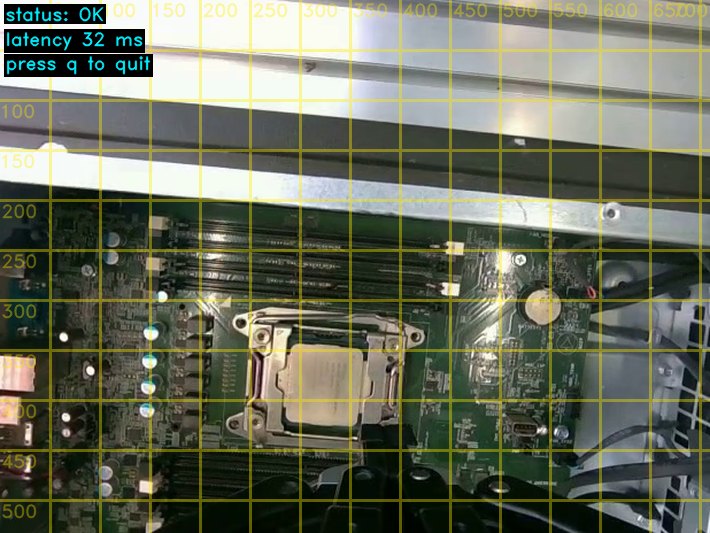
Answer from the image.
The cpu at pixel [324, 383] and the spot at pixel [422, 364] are 2.2 inches apart.
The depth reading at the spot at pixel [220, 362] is 9.8 inches.
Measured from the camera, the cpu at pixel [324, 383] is 9.5 inches away.
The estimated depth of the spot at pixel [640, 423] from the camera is 10.8 inches.
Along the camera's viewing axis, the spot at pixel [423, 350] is 9.9 inches out.
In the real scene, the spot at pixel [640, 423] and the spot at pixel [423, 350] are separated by 5.8 inches, point to point.
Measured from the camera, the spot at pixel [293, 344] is 9.6 inches away.
